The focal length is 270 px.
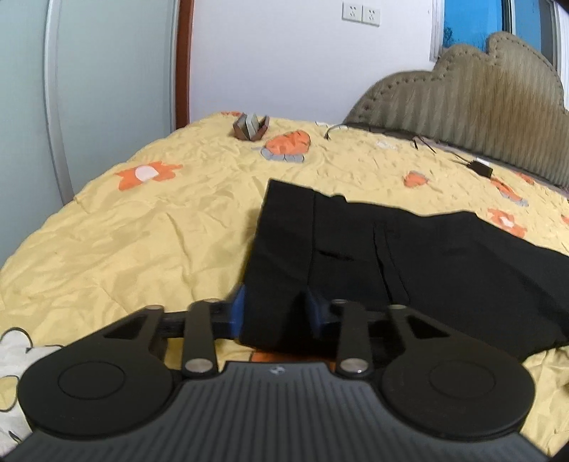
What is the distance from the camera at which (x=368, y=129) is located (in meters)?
1.098

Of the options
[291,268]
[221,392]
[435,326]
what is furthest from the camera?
[291,268]

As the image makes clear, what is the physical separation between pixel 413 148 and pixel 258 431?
2.595 ft

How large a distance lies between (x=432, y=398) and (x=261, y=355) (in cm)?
10.6

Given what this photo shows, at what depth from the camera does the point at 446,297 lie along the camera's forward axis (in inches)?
6.99

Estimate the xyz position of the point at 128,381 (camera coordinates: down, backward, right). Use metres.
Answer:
(0.038, -0.050, -0.037)

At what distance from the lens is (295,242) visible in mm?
202

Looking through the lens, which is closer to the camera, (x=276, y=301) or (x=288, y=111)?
(x=276, y=301)

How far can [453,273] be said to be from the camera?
0.202 meters

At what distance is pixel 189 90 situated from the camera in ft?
3.624

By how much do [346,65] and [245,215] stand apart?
41.89 inches

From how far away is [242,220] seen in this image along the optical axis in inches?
10.34

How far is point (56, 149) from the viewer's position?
440 millimetres

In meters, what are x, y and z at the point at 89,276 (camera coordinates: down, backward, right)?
(0.039, -0.169, -0.148)

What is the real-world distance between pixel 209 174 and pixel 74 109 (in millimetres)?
517

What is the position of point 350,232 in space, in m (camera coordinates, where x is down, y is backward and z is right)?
(0.006, -0.224, 0.063)

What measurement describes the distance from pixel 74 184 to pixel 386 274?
0.738 meters

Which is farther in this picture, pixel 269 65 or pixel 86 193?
pixel 269 65

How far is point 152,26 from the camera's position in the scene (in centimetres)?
73.1

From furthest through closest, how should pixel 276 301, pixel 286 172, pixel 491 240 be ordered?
pixel 286 172 → pixel 491 240 → pixel 276 301

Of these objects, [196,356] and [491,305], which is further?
[491,305]

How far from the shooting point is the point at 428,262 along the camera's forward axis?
8.32 inches

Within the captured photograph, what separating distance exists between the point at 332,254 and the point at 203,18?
1.274 meters
